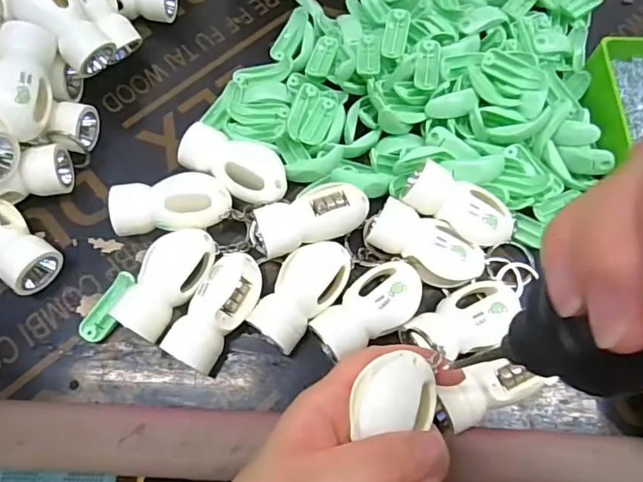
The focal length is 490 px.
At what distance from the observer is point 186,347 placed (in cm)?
25.2

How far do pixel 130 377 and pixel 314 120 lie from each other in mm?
190

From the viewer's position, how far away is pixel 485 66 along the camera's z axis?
315mm

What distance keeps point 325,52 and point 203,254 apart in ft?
0.540

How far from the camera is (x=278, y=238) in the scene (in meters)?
0.277

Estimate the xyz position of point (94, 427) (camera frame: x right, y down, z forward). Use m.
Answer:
(-0.116, 0.095, 0.248)

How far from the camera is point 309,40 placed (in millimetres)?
338

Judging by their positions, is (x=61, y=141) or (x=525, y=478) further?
(x=61, y=141)

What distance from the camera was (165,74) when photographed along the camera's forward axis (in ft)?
1.108

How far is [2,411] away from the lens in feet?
0.806

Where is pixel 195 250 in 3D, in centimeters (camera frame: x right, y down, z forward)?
(-7.1, 0.5, 27.2)

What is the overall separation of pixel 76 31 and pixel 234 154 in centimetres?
12.2

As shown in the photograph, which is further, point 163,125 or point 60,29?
point 163,125

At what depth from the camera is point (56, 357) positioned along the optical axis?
270 millimetres

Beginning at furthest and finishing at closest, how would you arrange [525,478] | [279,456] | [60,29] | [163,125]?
1. [163,125]
2. [60,29]
3. [525,478]
4. [279,456]

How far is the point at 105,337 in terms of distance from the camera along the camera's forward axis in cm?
27.2

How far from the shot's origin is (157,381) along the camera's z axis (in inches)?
10.59

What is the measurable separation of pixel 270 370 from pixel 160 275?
81 millimetres

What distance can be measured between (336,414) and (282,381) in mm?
66

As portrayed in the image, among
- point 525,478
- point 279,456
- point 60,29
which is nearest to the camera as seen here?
point 279,456

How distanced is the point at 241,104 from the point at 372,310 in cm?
16.1

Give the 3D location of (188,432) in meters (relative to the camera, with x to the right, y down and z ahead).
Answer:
(-0.070, 0.099, 0.257)
